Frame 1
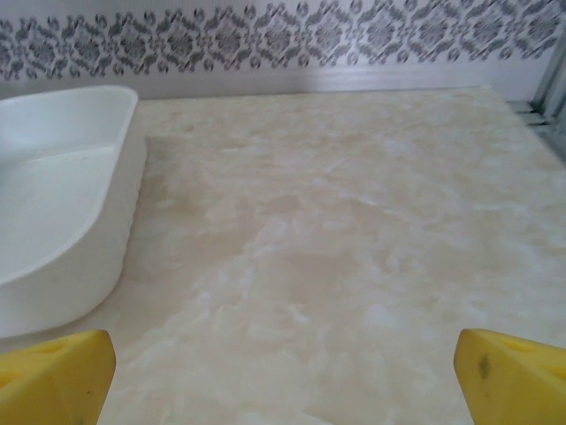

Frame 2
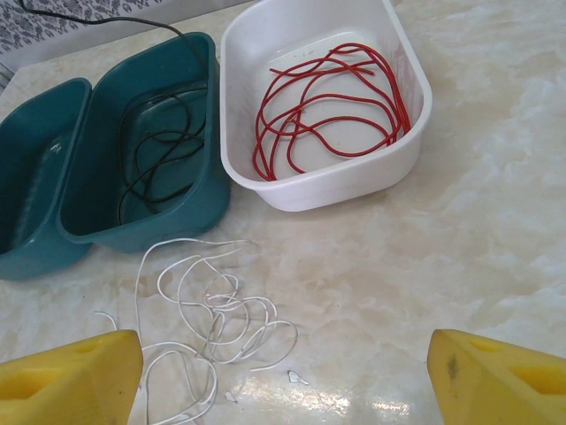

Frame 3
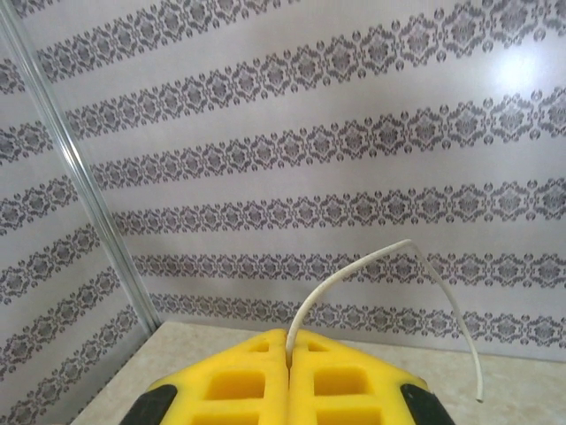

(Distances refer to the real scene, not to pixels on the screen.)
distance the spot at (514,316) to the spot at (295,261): 44 cm
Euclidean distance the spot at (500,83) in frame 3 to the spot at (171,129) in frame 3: 61 cm
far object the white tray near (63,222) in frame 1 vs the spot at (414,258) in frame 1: the white tray near (63,222) in frame 1
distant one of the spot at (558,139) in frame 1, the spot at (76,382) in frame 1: the spot at (558,139) in frame 1
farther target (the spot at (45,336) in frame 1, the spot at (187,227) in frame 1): the spot at (187,227) in frame 1
